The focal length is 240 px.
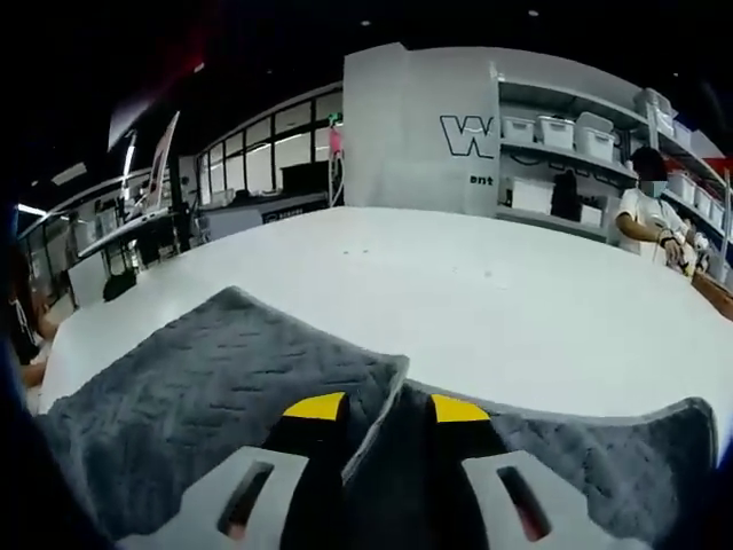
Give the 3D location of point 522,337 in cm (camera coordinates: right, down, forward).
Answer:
(12.4, 4.5, 18.0)

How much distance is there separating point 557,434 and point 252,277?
37.2 cm

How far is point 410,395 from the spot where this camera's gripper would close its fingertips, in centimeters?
1.0

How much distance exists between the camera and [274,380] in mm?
133

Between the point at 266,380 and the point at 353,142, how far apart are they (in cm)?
277.3

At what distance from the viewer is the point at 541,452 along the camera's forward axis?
0.272ft

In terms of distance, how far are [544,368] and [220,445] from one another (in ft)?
0.71

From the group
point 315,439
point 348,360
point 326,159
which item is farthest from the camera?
point 326,159

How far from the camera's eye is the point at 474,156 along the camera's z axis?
2036 millimetres

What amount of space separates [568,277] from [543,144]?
1.70 m

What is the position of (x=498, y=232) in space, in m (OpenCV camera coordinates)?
(0.312, -0.142, 0.569)

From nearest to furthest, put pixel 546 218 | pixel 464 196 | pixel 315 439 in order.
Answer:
pixel 315 439
pixel 464 196
pixel 546 218

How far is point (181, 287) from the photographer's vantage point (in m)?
0.29

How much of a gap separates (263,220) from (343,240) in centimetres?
177.0

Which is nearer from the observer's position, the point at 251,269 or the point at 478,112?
the point at 251,269

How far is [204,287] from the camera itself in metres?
0.29

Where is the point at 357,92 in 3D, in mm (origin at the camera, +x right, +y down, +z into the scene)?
(-248, -2192, 2073)

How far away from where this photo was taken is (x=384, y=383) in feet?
0.45

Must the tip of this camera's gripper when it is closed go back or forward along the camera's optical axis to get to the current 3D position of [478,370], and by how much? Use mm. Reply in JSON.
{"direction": "forward", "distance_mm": 24}

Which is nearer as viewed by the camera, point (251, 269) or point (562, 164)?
point (251, 269)

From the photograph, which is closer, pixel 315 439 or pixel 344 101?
pixel 315 439

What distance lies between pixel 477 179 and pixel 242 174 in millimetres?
4296

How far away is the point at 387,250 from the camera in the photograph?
40.7cm

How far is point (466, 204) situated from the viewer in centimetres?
91.2

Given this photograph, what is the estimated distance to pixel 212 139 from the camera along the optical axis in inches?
140.52

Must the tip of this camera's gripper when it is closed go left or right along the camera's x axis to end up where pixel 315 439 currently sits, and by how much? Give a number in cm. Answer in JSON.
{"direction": "left", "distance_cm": 3.3}

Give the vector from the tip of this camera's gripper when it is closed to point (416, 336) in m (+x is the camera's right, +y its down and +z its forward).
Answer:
(0.018, -0.015, 0.064)
